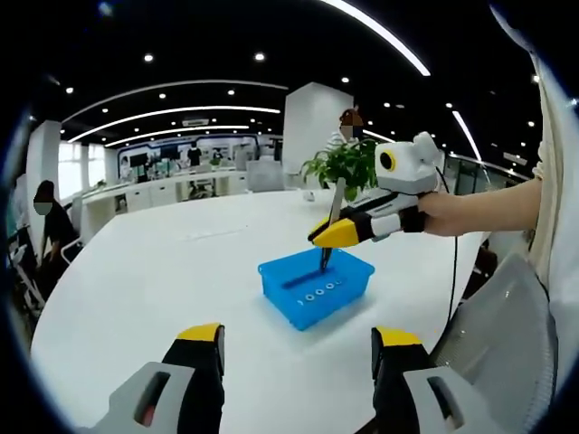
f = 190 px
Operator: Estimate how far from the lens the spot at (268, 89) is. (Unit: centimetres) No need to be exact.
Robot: 337 cm, roughly.
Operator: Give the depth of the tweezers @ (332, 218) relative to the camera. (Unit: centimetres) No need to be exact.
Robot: 22 cm, roughly.
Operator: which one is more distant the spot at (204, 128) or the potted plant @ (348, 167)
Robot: the spot at (204, 128)
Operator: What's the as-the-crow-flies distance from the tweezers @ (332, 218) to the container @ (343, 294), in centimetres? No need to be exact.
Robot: About 13 cm apart.
